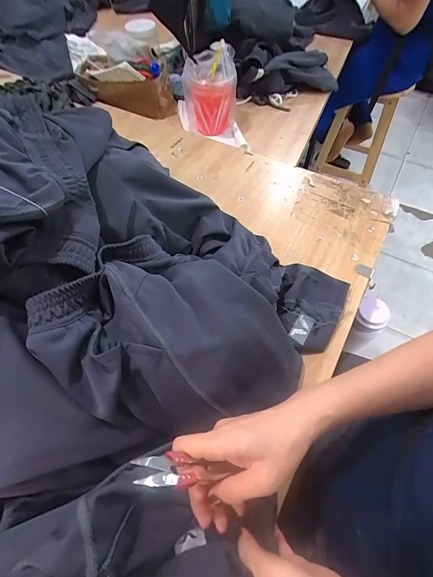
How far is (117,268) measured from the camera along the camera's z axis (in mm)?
342

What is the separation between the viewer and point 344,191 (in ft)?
2.123

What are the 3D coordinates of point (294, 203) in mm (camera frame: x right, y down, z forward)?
(156, -170, 639)

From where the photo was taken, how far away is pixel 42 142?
0.363 metres

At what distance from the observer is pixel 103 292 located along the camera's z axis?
33.1 centimetres

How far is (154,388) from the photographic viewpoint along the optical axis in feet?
1.008

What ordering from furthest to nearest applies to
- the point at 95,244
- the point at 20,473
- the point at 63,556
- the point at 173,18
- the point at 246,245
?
the point at 173,18
the point at 246,245
the point at 95,244
the point at 20,473
the point at 63,556

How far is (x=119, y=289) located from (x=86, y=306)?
36mm

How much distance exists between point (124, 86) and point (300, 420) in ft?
2.884

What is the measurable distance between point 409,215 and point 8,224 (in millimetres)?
1800

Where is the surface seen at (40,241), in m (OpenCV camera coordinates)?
(-0.176, -0.047, 0.318)

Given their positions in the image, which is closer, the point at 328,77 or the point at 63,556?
the point at 63,556

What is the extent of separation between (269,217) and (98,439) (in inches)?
18.78

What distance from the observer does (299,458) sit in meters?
0.262

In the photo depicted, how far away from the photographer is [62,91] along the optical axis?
800mm

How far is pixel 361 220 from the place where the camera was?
1.969 feet

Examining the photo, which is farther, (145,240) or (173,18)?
(173,18)

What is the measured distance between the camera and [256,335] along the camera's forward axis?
0.368 m

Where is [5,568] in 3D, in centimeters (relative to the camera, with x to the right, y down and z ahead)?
(-16.0, 21.2, 24.2)

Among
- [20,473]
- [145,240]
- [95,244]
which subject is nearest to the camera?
[20,473]

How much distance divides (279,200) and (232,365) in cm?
41.1

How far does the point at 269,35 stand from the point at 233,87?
41.4cm

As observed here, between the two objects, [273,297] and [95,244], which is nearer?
[95,244]
